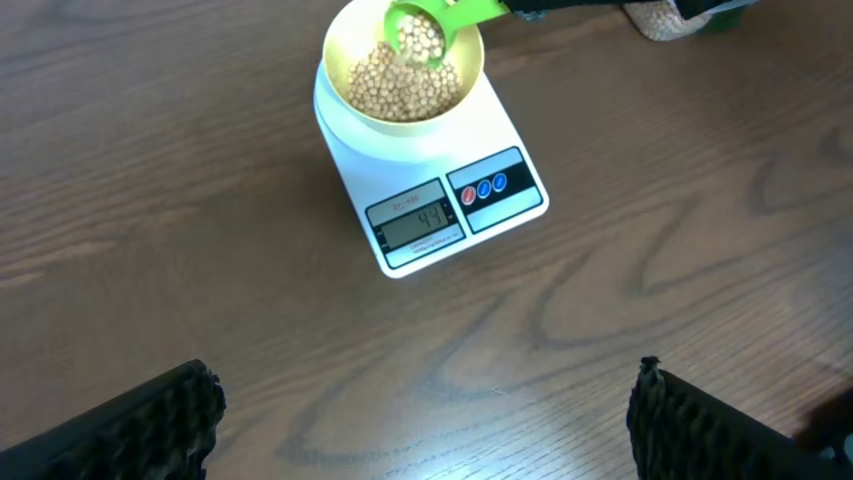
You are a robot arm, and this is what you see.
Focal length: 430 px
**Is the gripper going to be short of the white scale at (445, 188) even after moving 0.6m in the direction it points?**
no

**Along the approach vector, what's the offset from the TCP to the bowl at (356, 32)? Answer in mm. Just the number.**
307

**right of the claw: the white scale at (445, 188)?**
yes

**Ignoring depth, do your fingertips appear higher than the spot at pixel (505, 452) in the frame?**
yes

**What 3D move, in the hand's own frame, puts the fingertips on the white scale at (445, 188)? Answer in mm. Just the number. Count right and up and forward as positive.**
13, -47, 269

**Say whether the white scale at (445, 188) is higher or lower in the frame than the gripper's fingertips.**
higher

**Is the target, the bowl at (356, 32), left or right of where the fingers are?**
left

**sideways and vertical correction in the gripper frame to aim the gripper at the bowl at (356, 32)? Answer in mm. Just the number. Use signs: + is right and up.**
-58, 70

